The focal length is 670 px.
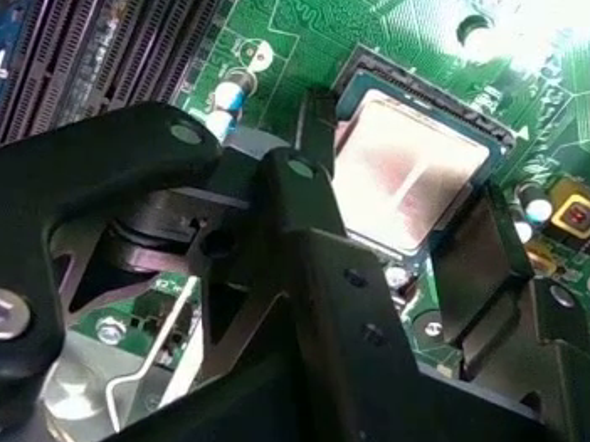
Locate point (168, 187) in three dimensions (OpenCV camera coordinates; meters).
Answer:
(-0.019, -0.005, 0.102)

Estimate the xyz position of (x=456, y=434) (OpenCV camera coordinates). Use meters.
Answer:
(0.020, 0.026, 0.080)

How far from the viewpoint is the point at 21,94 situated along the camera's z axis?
0.144 m

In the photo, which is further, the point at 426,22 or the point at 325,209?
the point at 426,22

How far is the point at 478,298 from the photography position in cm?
13.1

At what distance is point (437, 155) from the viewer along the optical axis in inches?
5.70

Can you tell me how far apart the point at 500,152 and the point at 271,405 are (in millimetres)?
94

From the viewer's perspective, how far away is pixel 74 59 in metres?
0.139

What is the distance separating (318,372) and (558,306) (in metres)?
0.060

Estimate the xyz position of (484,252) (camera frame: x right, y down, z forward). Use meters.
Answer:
(0.040, 0.007, 0.136)

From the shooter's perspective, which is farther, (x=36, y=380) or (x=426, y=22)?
(x=426, y=22)

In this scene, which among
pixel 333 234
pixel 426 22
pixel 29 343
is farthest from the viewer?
pixel 426 22

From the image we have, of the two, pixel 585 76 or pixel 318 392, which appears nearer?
pixel 318 392

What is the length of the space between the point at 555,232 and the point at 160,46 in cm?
10.3

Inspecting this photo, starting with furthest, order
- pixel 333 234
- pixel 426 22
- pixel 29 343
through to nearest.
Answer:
pixel 426 22, pixel 333 234, pixel 29 343

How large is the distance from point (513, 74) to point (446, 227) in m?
0.038

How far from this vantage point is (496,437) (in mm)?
82

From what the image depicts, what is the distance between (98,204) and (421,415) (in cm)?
4.9

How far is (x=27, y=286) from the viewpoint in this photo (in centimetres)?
7.0

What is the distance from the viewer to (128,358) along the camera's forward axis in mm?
205

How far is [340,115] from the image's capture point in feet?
0.467

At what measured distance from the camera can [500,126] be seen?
0.485 feet
